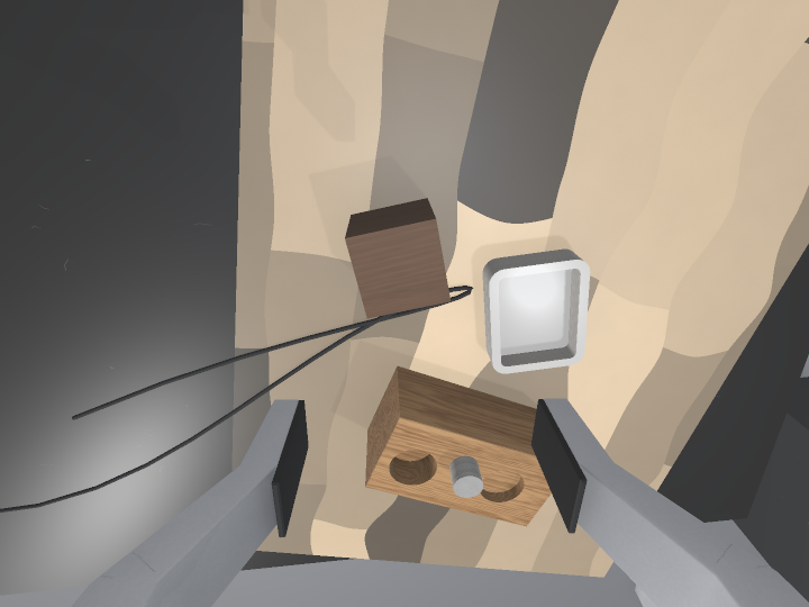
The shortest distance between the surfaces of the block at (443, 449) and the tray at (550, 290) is 3 cm.
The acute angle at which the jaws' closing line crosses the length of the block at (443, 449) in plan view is 21 degrees.
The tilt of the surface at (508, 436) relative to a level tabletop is 90 degrees.
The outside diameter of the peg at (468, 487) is 2 cm.
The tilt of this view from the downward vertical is 26 degrees.
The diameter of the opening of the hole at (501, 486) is 3 cm.
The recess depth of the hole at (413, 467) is 2 cm.
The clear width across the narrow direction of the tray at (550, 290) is 5 cm.
